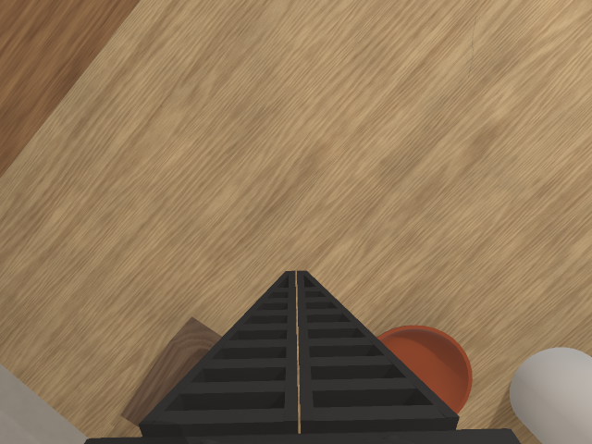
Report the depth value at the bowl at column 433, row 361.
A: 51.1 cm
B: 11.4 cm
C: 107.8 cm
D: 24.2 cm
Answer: D
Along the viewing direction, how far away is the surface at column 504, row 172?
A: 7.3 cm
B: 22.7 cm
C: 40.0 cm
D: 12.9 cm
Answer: B
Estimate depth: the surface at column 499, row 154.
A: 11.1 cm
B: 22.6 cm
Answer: B
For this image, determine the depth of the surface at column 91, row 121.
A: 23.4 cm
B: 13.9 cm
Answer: A
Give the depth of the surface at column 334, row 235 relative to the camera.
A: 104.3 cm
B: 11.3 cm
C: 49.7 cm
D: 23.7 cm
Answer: D
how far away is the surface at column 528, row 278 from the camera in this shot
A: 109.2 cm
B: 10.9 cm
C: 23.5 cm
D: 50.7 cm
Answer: C
